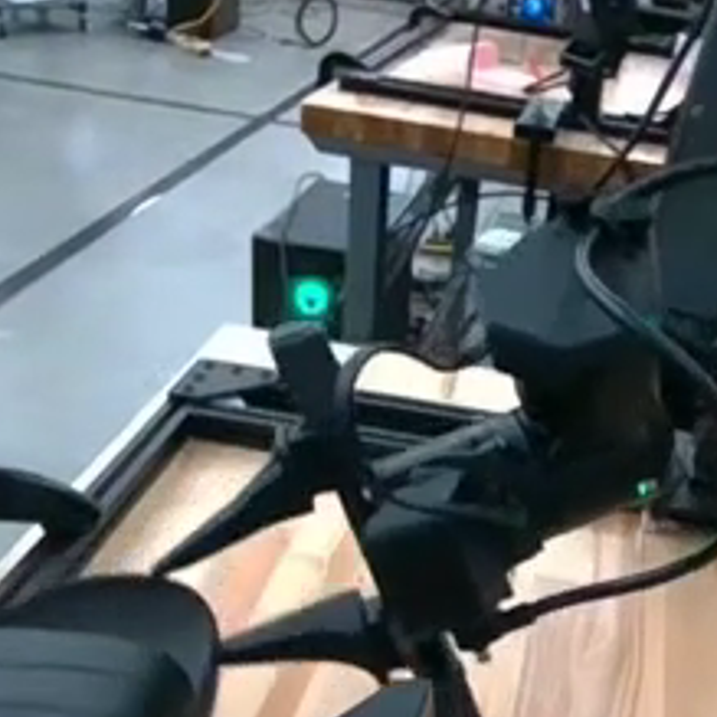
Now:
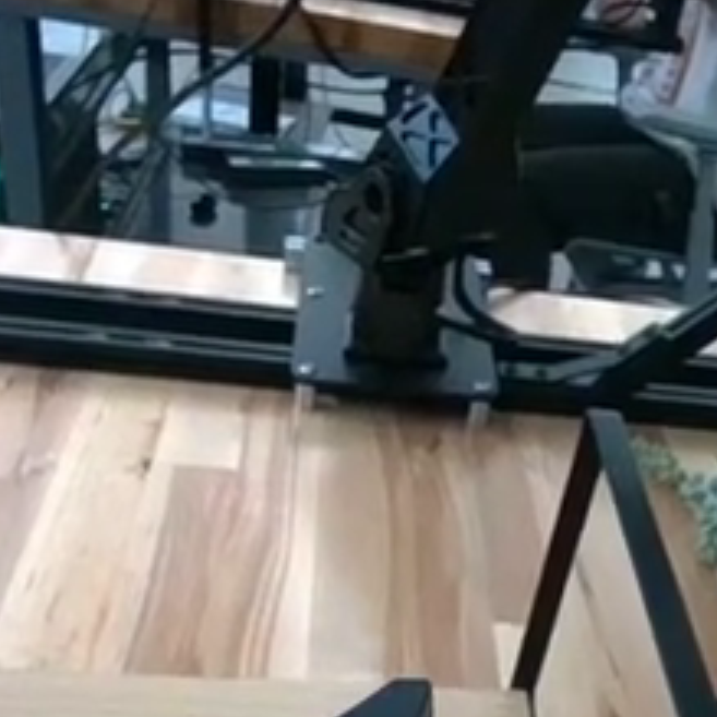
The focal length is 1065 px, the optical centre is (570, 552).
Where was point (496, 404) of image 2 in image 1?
out of view
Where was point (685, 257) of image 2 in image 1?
out of view
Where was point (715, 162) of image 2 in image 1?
out of view
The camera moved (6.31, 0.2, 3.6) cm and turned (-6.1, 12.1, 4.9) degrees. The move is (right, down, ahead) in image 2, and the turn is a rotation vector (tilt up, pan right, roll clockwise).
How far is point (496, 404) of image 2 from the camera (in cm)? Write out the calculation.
Same point in image 1: out of view, so can't triangulate
Depth ≈ 69.3 cm
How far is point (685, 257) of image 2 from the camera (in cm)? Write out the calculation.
Same point in image 1: out of view, so can't triangulate
Depth ≈ 212.6 cm
